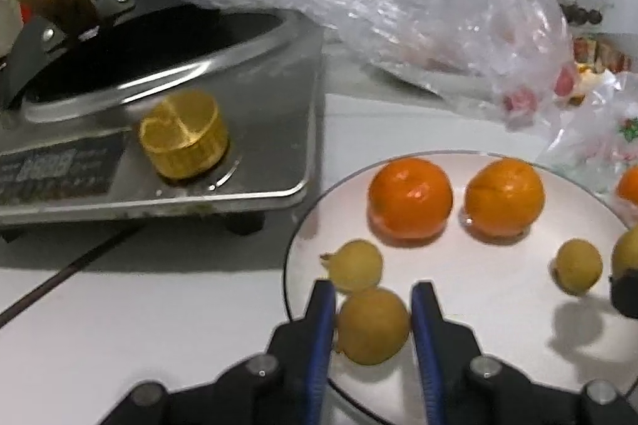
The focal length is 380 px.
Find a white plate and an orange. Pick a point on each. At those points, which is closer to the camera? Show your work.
White plate: at (561, 340), depth ≈ 15.3 cm
Orange: at (412, 190), depth ≈ 18.7 cm
Compare the depths: 15.3 < 18.7
Closer to the camera: white plate
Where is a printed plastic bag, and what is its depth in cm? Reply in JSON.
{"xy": [454, 6], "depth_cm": 29.8}
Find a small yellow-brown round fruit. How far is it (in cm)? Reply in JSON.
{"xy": [374, 323], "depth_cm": 11.2}
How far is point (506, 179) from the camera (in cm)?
18.5
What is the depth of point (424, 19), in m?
0.326
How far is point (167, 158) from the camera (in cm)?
14.2
